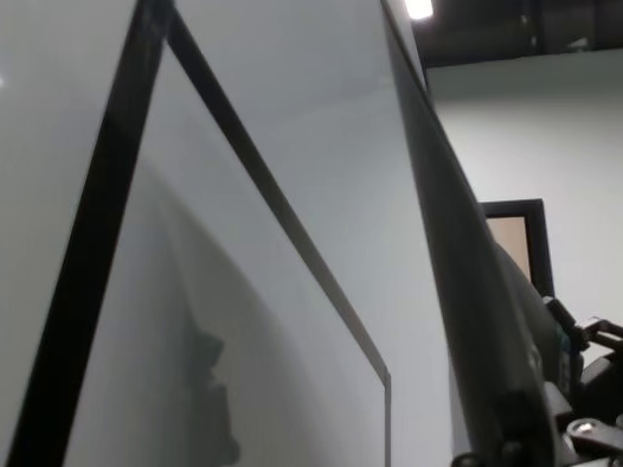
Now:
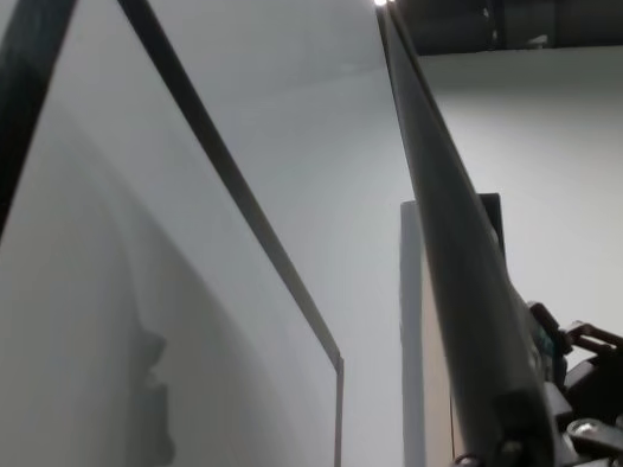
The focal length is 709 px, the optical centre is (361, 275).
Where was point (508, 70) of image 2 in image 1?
[548, 75]
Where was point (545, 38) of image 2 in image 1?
[585, 41]
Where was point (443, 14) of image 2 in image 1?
[481, 23]
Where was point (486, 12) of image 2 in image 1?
[524, 19]
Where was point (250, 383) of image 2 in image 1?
[304, 399]
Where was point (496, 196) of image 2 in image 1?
[540, 201]
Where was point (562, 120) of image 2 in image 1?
[605, 122]
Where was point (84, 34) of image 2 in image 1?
[156, 104]
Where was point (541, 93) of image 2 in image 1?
[583, 96]
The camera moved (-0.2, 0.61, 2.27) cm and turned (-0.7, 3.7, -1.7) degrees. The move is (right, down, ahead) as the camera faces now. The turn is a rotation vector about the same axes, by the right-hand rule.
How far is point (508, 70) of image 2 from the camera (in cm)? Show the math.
Same point in image 1: (548, 75)
Lens distortion: small
With the camera's turn undone = (548, 75) rotated by (0.7, -3.7, 1.7) degrees = (506, 74)
Parallax in y = 74 − 70 = 4 px, too small to triangulate
Depth by eye ≈ 218.1 cm
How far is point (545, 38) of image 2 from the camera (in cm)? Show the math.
Same point in image 1: (585, 41)
Lens distortion: small
With the camera's turn undone = (585, 41) rotated by (0.7, -3.7, 1.7) degrees = (543, 42)
Parallax in y = 42 − 38 = 4 px, too small to triangulate
Depth by eye ≈ 217.9 cm
